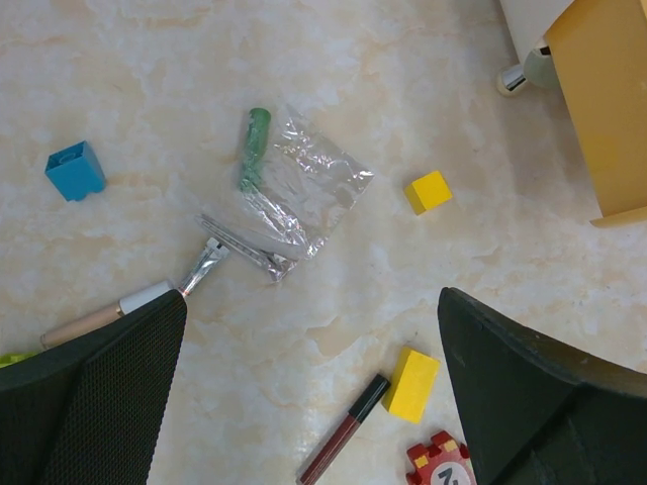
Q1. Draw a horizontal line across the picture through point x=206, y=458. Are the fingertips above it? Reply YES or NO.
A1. YES

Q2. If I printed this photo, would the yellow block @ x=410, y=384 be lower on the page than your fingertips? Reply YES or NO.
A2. YES

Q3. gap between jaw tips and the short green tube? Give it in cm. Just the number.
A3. 22.8

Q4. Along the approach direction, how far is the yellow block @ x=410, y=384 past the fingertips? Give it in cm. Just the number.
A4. 4.8

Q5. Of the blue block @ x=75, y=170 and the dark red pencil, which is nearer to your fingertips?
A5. dark red pencil

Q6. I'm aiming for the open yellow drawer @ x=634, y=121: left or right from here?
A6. right

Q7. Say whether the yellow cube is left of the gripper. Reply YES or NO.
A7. NO

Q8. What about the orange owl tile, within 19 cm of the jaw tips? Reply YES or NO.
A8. NO

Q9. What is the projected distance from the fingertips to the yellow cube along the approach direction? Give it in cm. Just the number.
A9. 17.1

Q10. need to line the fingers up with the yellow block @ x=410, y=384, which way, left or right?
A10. right

